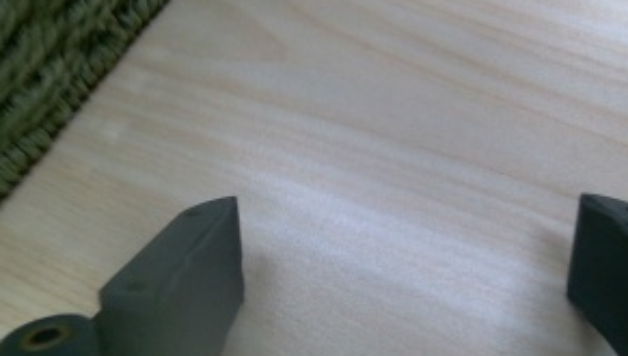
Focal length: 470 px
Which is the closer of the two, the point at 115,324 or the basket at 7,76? the point at 115,324
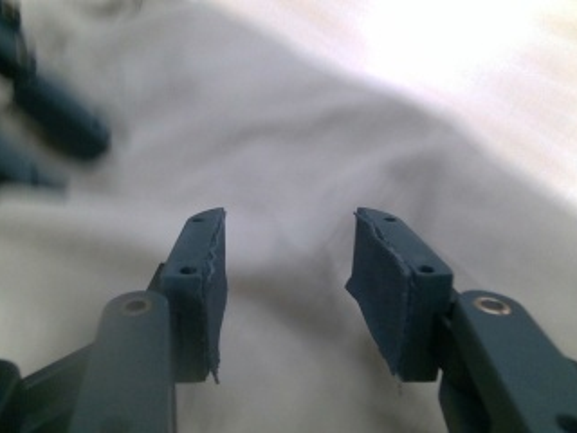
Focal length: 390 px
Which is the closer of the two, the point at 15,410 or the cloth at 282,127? the point at 15,410
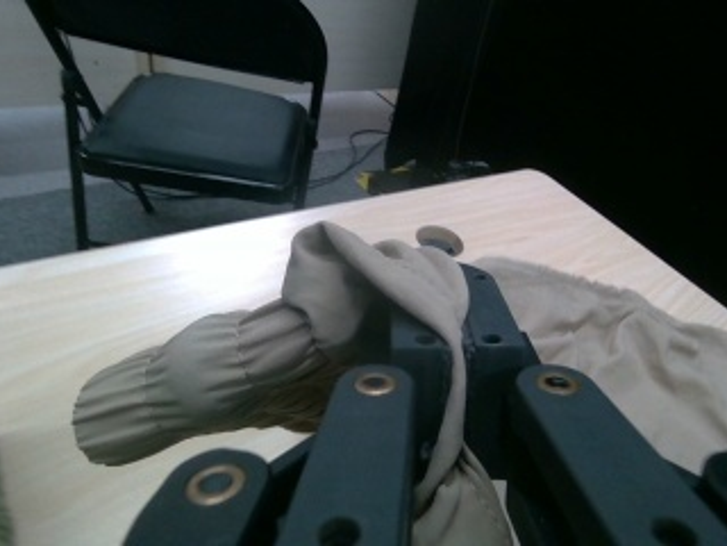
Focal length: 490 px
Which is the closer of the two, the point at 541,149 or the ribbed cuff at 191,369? the ribbed cuff at 191,369
